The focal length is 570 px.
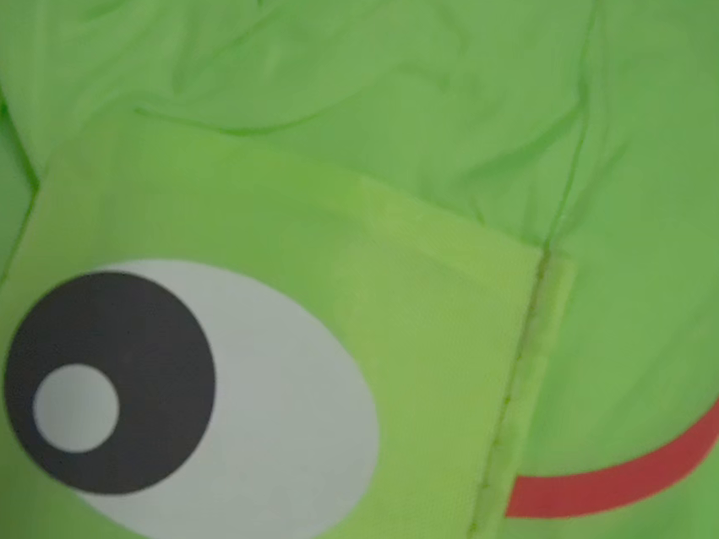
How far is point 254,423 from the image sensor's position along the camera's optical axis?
80 millimetres

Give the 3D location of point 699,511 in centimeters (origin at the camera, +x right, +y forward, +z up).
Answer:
(5.6, 10.6, -3.9)

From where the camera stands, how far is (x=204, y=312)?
82mm

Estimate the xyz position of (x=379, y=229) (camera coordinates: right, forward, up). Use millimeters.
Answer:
(2, 93, 5)

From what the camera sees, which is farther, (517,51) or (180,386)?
(517,51)

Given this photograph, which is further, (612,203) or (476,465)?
(612,203)

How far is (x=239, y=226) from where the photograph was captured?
0.087m

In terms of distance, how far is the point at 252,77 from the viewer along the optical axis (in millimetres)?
98

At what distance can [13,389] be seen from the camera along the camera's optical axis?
0.245 ft

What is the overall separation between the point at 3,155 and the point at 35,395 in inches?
1.63

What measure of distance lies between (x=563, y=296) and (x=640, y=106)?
0.132ft

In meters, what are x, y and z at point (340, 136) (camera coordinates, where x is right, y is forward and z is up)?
(-0.004, 0.100, 0.020)

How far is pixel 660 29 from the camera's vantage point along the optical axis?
0.124 meters

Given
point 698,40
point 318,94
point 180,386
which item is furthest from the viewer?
point 698,40

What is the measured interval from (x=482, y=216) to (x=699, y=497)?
58 mm

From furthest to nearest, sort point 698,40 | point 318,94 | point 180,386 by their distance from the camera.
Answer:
point 698,40, point 318,94, point 180,386

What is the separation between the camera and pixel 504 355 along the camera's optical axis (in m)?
0.095

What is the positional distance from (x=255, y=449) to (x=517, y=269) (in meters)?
0.050

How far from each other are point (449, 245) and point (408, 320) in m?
0.013

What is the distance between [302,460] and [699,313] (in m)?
0.075

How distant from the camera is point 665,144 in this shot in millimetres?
118

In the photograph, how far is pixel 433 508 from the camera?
0.284ft
